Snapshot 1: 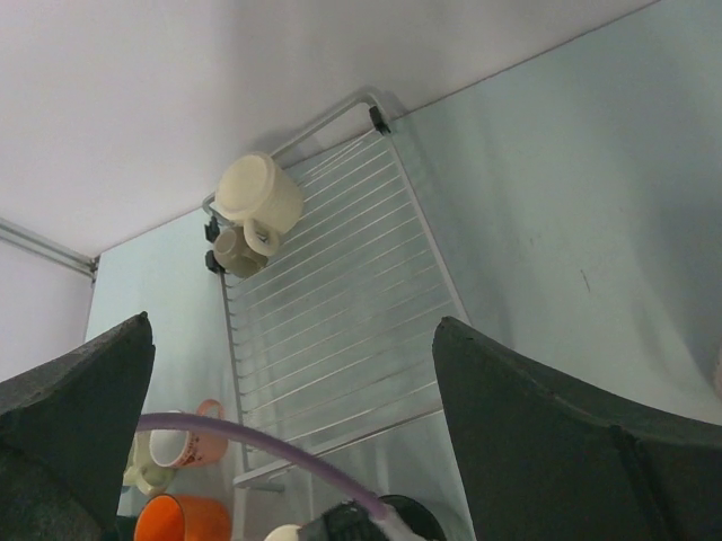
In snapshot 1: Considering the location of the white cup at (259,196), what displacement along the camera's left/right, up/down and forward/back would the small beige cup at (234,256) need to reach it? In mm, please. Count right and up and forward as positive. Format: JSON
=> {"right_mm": 35, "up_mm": 76, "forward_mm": -37}
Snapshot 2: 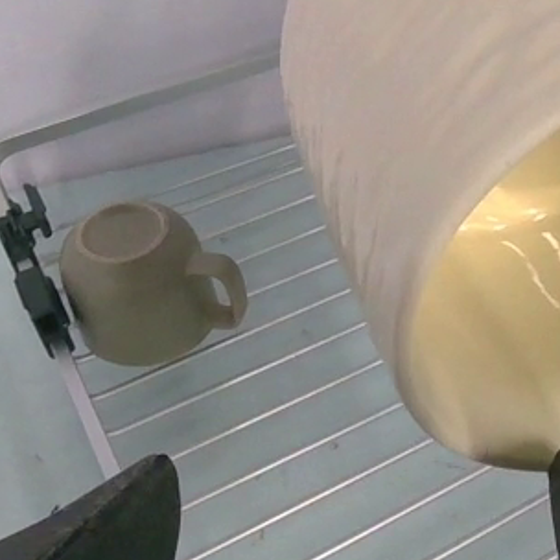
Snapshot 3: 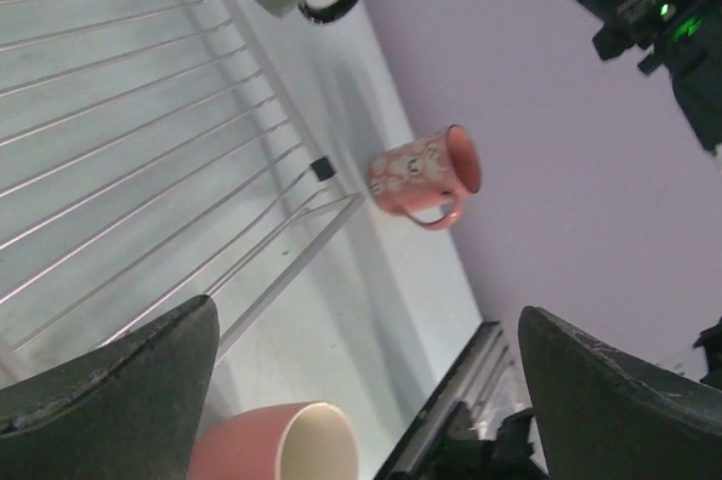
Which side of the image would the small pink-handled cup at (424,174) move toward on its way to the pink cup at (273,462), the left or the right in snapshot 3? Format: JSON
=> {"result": "left"}
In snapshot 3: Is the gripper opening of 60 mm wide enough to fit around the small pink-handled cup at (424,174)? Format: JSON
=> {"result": false}
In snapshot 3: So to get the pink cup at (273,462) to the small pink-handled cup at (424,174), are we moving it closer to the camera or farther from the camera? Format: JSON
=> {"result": "farther"}
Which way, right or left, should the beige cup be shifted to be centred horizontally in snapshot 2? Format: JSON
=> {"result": "right"}
